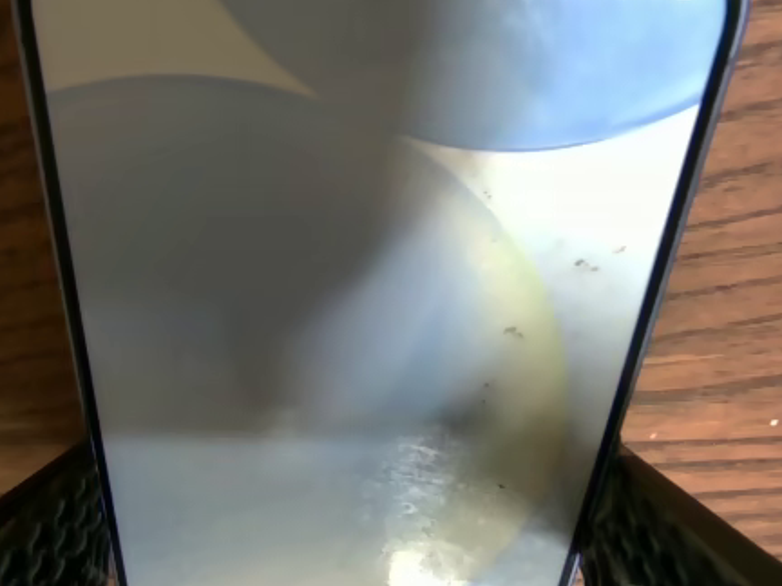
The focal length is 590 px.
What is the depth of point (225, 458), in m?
0.084
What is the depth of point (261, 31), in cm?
6.0
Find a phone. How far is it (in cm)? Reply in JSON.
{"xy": [377, 131], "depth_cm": 6.4}
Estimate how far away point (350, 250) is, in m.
0.070
